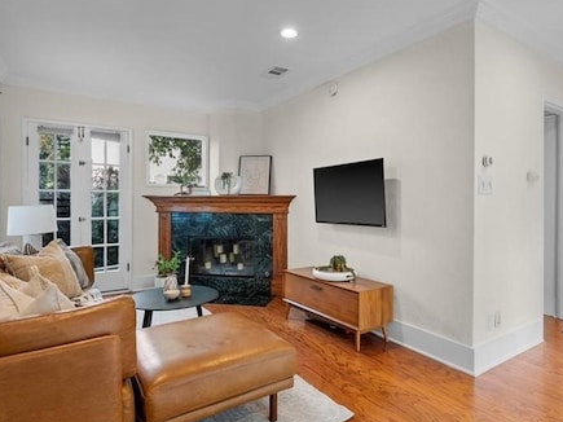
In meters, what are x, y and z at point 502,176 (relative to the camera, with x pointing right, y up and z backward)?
(1.73, 0.27, -2.75)

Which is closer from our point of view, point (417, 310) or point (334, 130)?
point (417, 310)

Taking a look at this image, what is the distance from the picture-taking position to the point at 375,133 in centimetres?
328

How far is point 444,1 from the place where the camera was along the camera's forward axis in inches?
96.0

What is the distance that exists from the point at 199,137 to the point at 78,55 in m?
2.02

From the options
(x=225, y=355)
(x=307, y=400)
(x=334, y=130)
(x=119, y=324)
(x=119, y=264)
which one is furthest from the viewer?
(x=119, y=264)

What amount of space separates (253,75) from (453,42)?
213 centimetres

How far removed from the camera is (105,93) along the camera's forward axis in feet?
15.4

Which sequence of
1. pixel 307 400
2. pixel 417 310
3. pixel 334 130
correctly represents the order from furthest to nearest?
pixel 334 130 > pixel 417 310 > pixel 307 400

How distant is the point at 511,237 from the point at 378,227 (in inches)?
41.7

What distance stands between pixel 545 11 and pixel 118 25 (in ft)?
10.5

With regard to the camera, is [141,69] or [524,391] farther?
[141,69]

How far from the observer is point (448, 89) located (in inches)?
104

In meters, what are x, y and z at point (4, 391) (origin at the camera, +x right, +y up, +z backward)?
(-0.94, -0.62, -1.30)

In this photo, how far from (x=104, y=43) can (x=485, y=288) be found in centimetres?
375

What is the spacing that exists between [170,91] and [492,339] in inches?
170

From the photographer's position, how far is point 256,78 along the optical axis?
4.09 meters

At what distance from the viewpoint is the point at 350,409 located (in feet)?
7.08

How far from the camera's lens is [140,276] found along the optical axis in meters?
4.97

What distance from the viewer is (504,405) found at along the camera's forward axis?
84.9 inches

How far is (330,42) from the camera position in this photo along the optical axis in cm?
313

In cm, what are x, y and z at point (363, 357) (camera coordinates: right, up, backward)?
(65, -116, -286)
